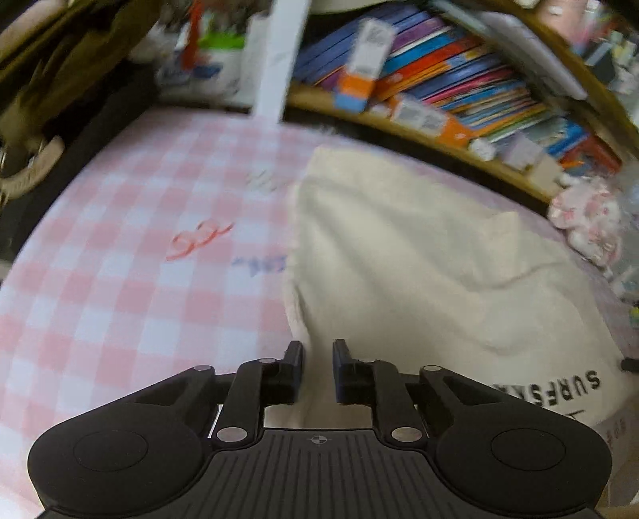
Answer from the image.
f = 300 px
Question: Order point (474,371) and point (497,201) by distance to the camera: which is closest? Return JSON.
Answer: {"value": "point (474,371)"}

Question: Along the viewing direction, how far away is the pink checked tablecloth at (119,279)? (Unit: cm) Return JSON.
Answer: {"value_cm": 18.2}

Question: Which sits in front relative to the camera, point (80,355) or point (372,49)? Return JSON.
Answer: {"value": "point (80,355)"}

